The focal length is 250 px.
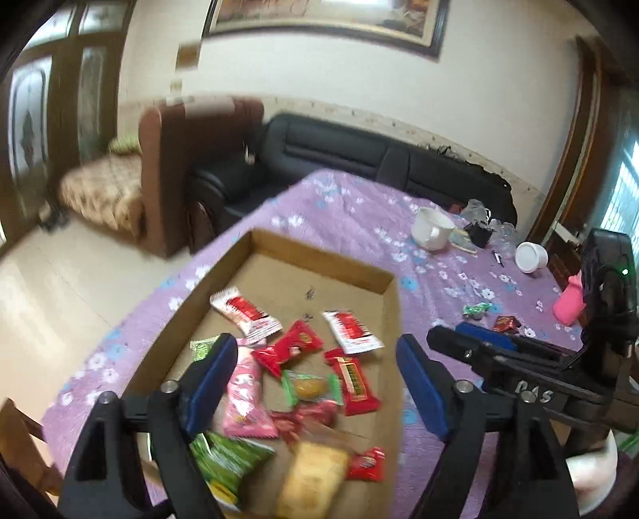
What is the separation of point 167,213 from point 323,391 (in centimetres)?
127.4

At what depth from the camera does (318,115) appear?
4.885 ft

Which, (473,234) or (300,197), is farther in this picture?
(473,234)

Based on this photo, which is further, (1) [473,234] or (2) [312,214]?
(1) [473,234]

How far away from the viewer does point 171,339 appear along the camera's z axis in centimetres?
18.1

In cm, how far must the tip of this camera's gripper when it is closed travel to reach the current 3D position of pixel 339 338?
10.4

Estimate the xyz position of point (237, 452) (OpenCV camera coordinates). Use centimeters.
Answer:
(-5.2, 11.9, 12.3)

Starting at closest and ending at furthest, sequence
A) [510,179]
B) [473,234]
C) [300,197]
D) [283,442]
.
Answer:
[283,442] < [300,197] < [473,234] < [510,179]

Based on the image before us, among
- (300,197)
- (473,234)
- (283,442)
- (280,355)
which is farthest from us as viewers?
(473,234)

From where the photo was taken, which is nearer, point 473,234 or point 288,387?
point 288,387

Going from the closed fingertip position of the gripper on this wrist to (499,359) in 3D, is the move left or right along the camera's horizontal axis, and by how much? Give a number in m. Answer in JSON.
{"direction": "right", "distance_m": 0.086}

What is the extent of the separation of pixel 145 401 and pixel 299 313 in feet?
0.672

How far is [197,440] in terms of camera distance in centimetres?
12.4

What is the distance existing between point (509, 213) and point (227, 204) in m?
1.745

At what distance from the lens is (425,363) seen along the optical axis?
88mm

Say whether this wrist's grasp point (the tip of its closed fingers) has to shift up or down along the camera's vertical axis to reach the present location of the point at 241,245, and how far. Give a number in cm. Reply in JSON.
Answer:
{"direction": "up", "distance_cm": 6.6}

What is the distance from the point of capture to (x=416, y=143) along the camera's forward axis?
1.416 meters

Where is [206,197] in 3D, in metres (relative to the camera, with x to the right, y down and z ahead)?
(-0.567, -0.374, 1.132)

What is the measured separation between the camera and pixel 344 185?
24.60 inches

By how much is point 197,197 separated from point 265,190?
40.1 centimetres

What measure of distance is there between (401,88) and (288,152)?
891mm

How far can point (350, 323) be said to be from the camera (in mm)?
247

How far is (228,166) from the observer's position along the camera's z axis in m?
1.214

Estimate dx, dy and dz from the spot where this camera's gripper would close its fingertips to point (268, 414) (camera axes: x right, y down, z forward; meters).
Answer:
(-0.036, 0.074, 0.031)

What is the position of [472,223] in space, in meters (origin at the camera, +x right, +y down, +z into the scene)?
(0.421, -0.127, 0.566)

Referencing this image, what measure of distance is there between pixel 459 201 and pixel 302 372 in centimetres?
152.6

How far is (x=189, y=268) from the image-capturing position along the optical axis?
276mm
